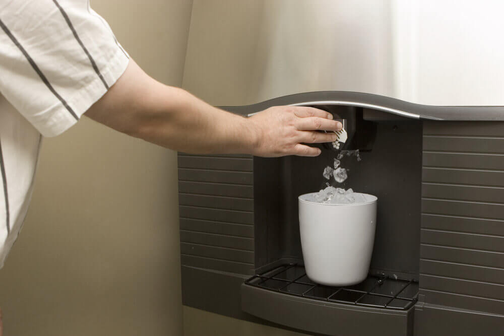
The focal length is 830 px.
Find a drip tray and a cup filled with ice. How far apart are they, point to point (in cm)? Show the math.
Drip tray: at (341, 295), depth ≈ 159.4 cm
Cup filled with ice: at (337, 234), depth ≈ 157.8 cm
Difference across the image ≈ 11.8 cm
Depth difference = 159.4 - 157.8 = 1.6 cm
Distance = √(difference across the image² + depth difference²) = √(11.8² + 1.6²) = 11.9 cm
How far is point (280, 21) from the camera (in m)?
1.586
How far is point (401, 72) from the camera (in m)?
1.463
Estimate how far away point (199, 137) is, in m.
1.286
